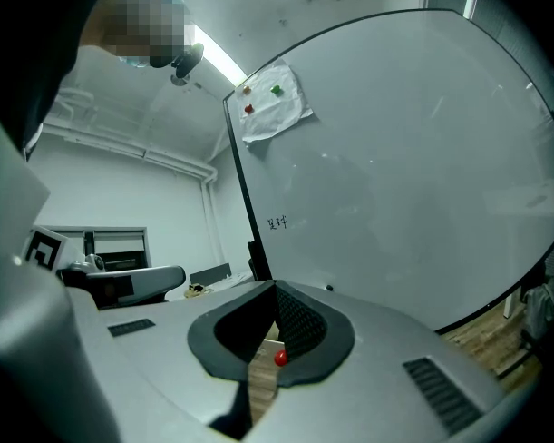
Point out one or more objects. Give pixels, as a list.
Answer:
- red knob (281, 359)

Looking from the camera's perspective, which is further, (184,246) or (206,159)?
(206,159)

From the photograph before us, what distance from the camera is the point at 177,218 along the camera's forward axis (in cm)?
202.5

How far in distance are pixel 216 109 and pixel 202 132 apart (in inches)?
23.83

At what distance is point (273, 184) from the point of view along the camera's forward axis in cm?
31.6

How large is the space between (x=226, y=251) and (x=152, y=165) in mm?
2122

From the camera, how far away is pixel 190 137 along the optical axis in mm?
2276

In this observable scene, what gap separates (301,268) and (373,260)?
14.5 centimetres

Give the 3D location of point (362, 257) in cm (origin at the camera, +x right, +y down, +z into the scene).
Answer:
(15.8, 6.7, 22.8)

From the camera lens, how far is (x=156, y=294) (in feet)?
0.337

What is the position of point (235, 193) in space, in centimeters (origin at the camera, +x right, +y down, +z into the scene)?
(-81.2, -53.7, 256.8)

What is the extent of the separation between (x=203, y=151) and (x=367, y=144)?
135.16 inches

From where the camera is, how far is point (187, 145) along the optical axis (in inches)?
94.93

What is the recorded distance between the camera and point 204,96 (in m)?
1.611

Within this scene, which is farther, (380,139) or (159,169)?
(159,169)

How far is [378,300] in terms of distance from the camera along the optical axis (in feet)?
0.686

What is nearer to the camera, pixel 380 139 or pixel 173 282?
pixel 173 282

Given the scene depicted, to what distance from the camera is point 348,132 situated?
226 mm
